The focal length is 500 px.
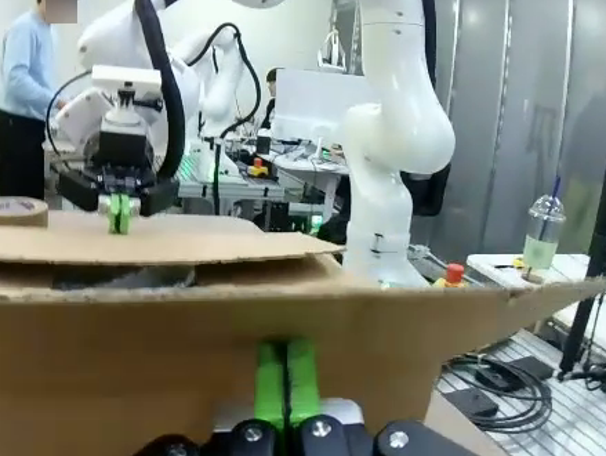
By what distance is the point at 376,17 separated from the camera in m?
0.74

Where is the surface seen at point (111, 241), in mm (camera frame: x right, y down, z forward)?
(-157, 11, 389)

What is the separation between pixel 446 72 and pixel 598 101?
1.62 metres

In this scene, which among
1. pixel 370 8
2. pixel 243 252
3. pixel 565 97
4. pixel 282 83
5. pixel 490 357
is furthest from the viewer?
pixel 565 97

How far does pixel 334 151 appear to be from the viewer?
2539 millimetres

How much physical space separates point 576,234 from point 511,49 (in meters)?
1.37

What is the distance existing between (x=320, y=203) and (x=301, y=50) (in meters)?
2.16

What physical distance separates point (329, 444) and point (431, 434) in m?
0.03

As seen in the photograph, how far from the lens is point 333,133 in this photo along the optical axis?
250.5cm

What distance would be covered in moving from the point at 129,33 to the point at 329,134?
2010mm

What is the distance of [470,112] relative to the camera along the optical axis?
12.266 feet

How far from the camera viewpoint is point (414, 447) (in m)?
0.11

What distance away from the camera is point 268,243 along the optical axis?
16.95 inches

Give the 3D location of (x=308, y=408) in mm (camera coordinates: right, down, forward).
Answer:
(2, 47, 126)

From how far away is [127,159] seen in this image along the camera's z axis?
488 millimetres

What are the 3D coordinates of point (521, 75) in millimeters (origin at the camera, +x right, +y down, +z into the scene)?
(1535, -1044, 3144)

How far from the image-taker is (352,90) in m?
2.40

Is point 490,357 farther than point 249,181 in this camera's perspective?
No

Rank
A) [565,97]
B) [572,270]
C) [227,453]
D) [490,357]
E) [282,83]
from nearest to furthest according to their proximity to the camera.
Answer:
[227,453]
[490,357]
[572,270]
[282,83]
[565,97]

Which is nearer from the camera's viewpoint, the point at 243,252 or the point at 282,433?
the point at 282,433

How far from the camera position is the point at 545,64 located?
290.6 centimetres

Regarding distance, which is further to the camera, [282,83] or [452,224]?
[452,224]

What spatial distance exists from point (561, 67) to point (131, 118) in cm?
306.6
